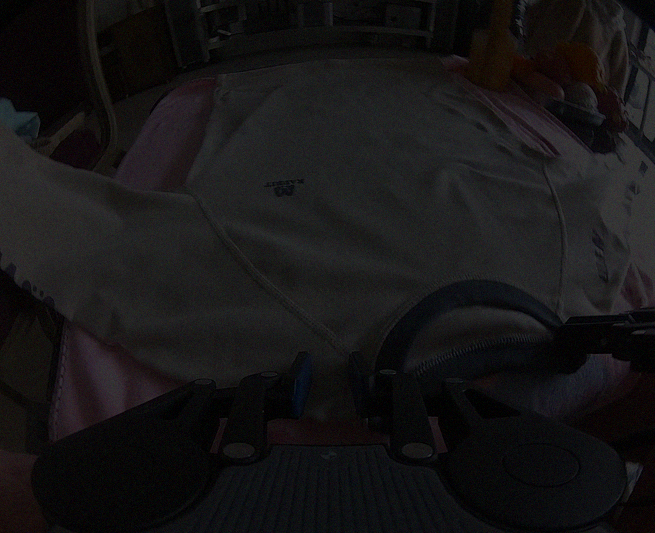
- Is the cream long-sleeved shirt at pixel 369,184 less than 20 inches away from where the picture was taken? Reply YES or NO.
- YES.
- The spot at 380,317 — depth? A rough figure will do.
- 7 inches.
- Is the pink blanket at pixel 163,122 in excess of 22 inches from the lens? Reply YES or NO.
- NO.
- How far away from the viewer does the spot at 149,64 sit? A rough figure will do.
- 54 inches.
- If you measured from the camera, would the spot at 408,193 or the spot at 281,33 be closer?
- The spot at 408,193.
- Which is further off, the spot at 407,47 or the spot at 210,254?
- The spot at 407,47.
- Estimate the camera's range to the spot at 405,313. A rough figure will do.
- 7 inches.
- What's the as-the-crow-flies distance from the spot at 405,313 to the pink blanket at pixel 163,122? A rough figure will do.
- 17 inches.
